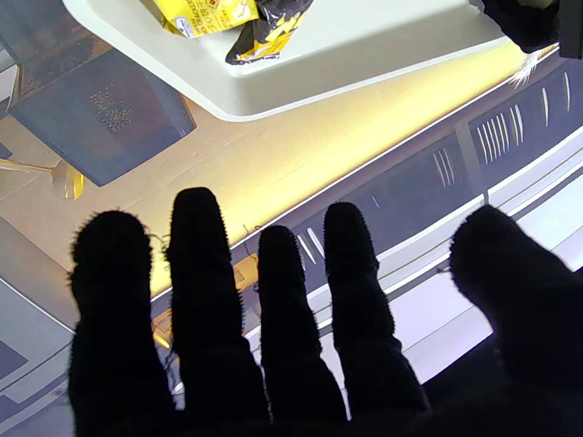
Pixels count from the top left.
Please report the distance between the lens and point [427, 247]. 28.1 in
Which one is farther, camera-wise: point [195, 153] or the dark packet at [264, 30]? point [195, 153]
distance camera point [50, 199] 18.6 in
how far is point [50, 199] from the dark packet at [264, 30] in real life 16.4 in
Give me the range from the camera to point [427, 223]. 27.4 in
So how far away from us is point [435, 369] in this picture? 28.5 in
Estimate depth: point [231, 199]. 22.0 in
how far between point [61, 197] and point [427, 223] 25.7 in
